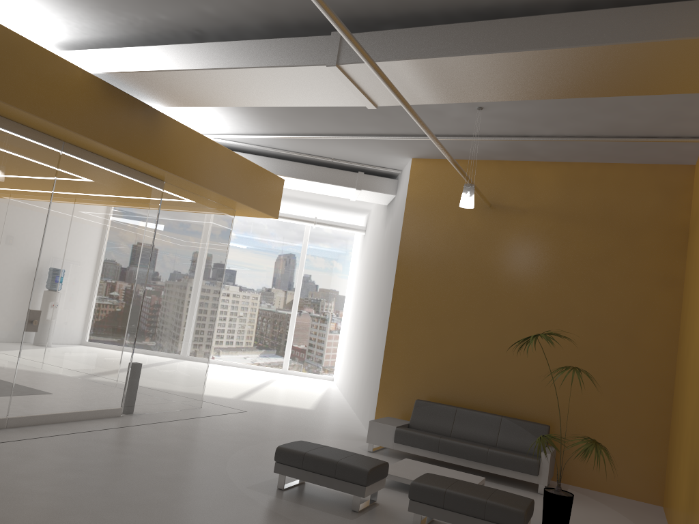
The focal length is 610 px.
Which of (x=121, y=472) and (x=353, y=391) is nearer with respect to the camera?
(x=121, y=472)

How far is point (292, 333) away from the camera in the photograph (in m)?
17.4

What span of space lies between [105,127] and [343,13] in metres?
3.13

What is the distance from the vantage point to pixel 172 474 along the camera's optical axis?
589 centimetres

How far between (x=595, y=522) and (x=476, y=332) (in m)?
3.15

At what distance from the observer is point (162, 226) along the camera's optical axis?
859cm

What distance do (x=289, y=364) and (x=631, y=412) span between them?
1082 centimetres

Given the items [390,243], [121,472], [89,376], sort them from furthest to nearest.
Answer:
1. [390,243]
2. [89,376]
3. [121,472]

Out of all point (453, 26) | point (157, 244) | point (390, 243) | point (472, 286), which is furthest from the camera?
point (390, 243)

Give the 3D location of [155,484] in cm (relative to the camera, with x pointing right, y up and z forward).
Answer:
(-176, -203, 552)

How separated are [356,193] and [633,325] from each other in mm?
5220

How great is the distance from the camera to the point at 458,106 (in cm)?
735

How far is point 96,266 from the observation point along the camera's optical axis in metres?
7.60

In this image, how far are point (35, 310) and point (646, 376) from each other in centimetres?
763

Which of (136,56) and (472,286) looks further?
(472,286)

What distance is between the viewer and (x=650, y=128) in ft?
23.5

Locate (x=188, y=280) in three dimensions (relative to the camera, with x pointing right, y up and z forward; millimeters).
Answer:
(-2443, -285, 9200)

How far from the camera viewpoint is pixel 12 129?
21.0ft

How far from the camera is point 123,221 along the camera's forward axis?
7.94 m

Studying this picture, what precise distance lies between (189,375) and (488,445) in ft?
15.1

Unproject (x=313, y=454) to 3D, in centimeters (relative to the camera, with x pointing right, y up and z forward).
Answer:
(-34, -185, 582)

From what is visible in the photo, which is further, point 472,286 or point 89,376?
point 472,286

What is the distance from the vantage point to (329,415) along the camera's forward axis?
11.0 metres
